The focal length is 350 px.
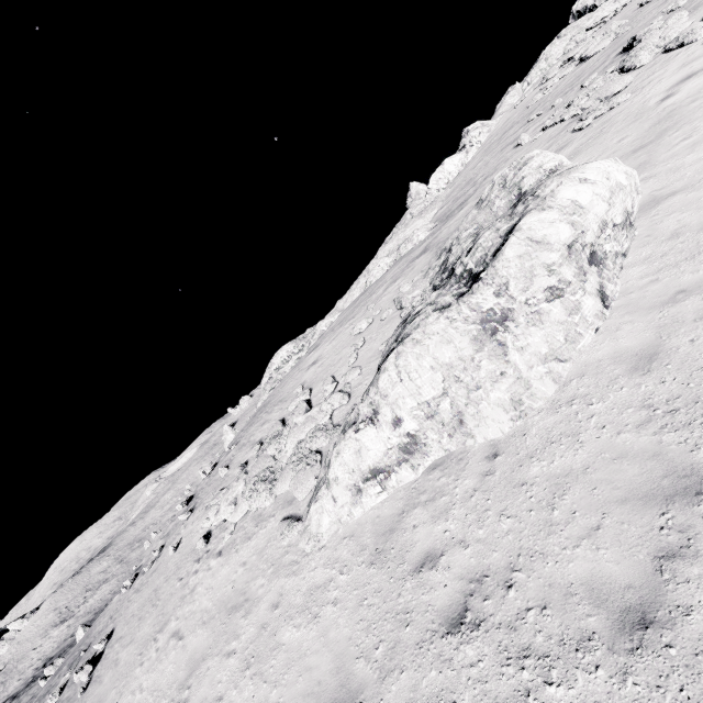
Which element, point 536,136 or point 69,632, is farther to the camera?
point 69,632

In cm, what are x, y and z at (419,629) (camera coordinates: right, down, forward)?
(103, 423, 534)

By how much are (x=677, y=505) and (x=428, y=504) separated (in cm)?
382

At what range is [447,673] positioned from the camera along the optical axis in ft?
15.3

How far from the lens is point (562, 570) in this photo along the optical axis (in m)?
4.65

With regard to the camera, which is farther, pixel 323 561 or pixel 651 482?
pixel 323 561

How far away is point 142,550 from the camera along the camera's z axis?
5884 cm

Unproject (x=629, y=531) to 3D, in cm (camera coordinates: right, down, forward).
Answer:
(355, 229, 448)

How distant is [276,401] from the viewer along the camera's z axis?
19.1m

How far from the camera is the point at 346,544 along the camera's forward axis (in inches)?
304

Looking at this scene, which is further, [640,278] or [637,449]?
[640,278]

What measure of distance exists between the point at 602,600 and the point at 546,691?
118cm

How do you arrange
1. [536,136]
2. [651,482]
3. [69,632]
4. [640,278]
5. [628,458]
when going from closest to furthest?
1. [651,482]
2. [628,458]
3. [640,278]
4. [536,136]
5. [69,632]

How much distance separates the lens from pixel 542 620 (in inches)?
173

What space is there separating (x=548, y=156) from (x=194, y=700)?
18.1 metres

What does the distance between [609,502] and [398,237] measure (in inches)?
874

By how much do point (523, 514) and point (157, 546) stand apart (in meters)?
18.2

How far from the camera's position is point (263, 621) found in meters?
7.74

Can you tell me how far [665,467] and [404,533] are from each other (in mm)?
4345

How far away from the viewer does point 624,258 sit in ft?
27.6

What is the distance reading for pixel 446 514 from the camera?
6586mm

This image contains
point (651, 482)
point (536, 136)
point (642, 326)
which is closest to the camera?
point (651, 482)

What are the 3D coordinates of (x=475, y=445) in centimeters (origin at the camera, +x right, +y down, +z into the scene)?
(257, 195, 731)
